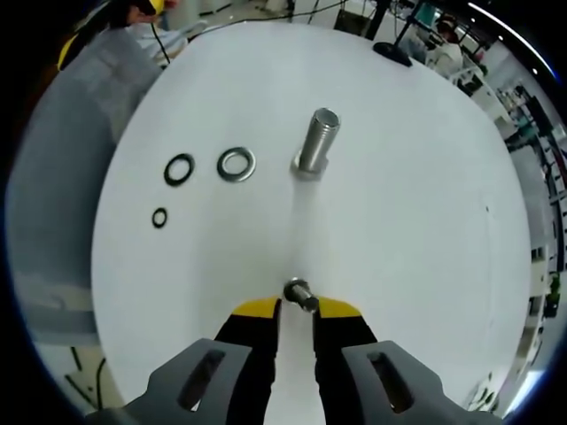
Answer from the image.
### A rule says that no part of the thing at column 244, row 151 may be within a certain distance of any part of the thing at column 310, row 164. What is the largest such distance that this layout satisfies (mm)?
32

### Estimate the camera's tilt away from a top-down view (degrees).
16

